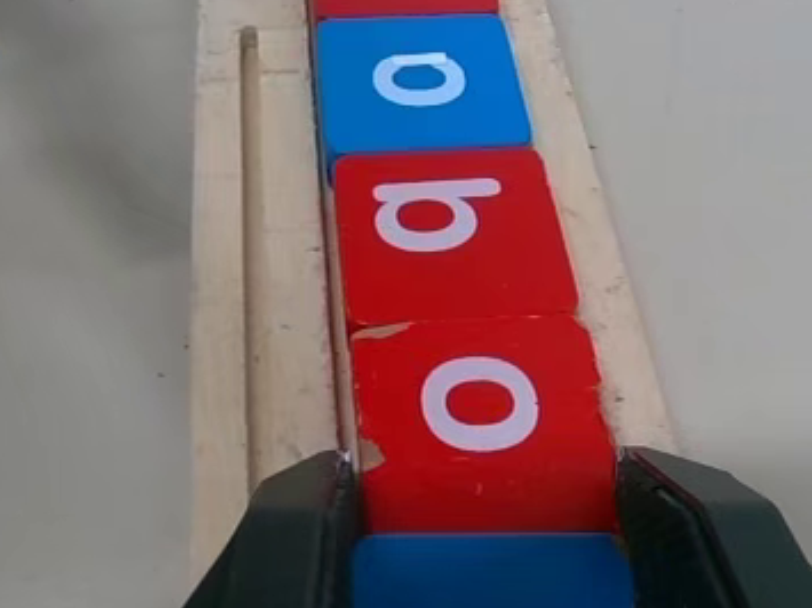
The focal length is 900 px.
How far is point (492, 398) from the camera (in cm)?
10.7
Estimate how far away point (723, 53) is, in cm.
17.1
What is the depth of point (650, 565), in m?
0.087
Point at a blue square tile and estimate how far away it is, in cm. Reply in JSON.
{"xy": [426, 81], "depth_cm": 14.5}
